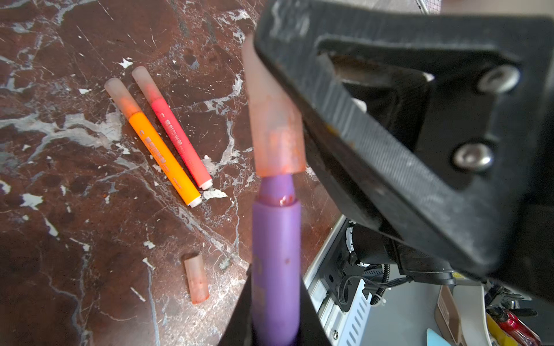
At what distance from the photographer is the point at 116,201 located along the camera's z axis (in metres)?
0.166

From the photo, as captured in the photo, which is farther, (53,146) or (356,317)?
(356,317)

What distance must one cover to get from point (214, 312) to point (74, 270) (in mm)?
115

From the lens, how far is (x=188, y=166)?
204mm

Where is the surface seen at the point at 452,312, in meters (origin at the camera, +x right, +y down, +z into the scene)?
(0.415, 0.309, 0.457)

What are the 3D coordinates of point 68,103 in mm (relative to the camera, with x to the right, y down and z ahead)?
(-178, -55, 166)

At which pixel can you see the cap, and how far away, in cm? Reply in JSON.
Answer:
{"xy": [274, 131], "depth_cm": 5.3}

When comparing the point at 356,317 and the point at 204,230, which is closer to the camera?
the point at 204,230

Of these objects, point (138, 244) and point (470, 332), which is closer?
point (138, 244)

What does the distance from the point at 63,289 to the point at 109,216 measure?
0.050 metres

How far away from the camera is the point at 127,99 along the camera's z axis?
0.604 ft

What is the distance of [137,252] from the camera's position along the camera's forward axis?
6.48 inches

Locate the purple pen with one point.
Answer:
[276, 240]

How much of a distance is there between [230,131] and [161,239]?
0.141 m

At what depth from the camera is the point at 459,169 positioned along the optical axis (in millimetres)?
53

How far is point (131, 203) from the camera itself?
0.172 m

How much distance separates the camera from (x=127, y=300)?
15.3 cm

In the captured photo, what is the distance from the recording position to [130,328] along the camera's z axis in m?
0.149

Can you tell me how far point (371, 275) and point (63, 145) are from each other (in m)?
0.405
